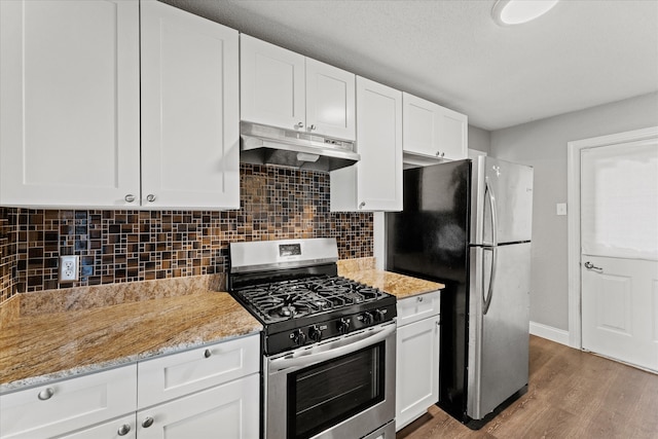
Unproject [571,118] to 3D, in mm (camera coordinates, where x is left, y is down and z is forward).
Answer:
(-2561, -1066, 3205)

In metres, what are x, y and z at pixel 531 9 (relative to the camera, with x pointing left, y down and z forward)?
(-1.03, -1.07, 1.55)

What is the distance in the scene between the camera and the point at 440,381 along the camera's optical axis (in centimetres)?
223

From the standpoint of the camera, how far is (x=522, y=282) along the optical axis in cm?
232

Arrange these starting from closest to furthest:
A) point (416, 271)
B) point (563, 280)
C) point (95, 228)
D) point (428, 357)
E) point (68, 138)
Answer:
point (68, 138)
point (95, 228)
point (428, 357)
point (416, 271)
point (563, 280)

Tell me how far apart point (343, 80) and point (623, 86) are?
8.14 feet

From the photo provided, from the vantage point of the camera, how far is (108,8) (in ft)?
4.18

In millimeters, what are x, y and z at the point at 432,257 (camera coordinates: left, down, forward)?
(-775, 285, 2271)

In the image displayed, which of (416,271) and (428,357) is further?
(416,271)

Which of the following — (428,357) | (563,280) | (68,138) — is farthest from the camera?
(563,280)

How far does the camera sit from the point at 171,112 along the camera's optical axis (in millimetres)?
1414

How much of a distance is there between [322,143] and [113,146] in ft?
3.44

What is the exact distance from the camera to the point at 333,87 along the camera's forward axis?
1937 millimetres

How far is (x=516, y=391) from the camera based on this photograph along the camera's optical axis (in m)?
2.34

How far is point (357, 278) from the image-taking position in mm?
2311

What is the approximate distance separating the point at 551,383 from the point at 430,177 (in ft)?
6.68

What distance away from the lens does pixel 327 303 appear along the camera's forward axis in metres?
1.57

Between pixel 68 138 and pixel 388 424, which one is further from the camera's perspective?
pixel 388 424

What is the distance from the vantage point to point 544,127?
3424 mm

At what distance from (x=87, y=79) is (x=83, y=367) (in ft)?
3.60

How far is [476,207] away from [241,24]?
1.84 metres

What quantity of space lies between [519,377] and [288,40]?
295 cm

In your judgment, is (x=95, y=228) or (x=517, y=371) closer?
(x=95, y=228)
